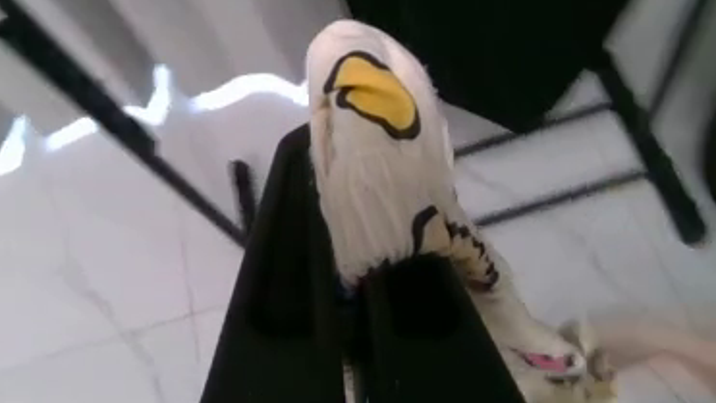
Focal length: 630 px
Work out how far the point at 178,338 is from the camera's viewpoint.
Looks like 114.8 centimeters.
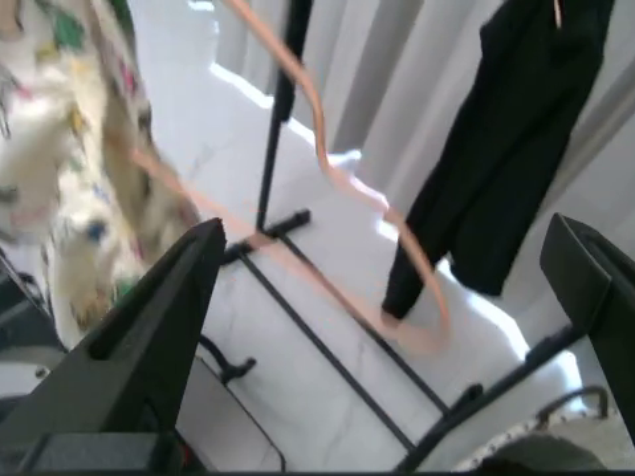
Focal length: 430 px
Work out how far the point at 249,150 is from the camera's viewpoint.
Looks like 151.3 centimeters.
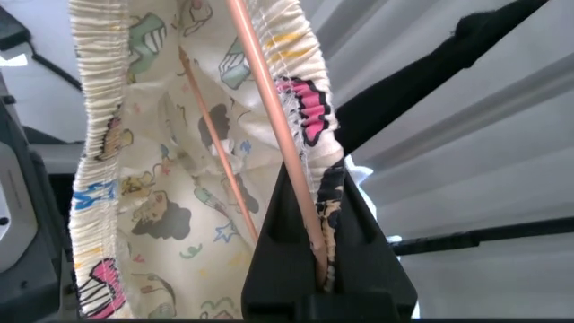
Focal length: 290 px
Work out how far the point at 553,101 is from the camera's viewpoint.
Looks like 70.2 centimeters.
